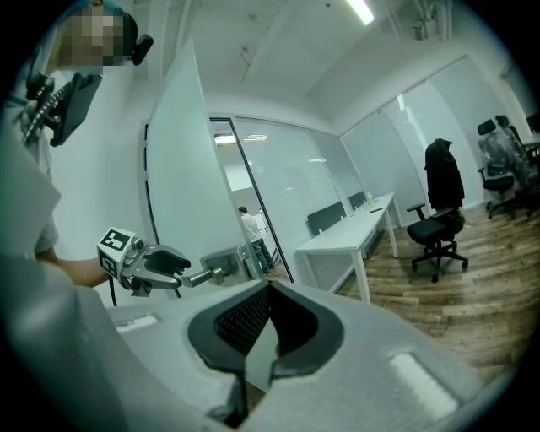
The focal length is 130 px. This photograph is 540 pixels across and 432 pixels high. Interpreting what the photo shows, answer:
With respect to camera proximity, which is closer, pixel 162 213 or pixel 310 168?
pixel 162 213

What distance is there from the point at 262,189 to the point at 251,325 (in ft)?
3.77

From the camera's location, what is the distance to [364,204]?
6.421 ft

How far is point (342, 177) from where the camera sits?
1955 millimetres

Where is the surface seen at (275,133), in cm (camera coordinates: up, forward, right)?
(104.8, 146.3, 3.4)

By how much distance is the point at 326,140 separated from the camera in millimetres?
2063

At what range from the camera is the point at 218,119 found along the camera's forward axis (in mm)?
1133

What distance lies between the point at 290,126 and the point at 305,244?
1.66 m

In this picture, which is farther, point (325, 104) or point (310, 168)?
point (325, 104)

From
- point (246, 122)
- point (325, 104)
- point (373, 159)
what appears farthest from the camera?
point (325, 104)

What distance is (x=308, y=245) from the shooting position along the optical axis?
3.662 feet

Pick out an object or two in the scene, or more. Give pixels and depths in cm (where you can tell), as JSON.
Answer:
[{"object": "person", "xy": [251, 227], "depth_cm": 283.3}, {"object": "handle", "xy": [207, 276]}]

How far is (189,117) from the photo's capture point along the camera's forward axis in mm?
953

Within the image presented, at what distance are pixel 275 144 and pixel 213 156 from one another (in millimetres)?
756

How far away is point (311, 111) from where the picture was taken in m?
2.16

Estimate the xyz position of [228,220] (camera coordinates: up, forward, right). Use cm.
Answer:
(-3.8, 96.2, -34.8)

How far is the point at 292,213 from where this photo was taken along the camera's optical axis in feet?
4.18

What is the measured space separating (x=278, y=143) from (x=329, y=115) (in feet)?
6.88
